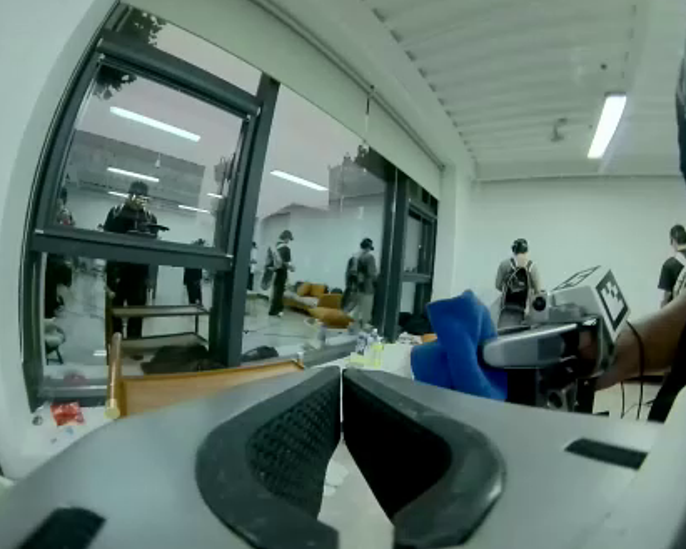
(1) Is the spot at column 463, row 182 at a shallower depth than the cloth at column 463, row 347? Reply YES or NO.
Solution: NO.
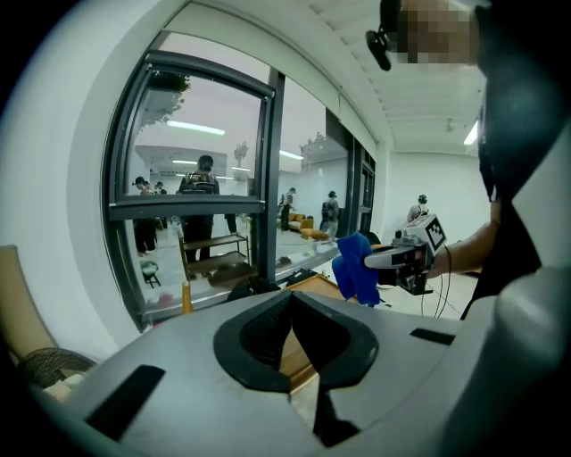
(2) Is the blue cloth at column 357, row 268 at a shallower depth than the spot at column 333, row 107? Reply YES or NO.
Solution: YES.
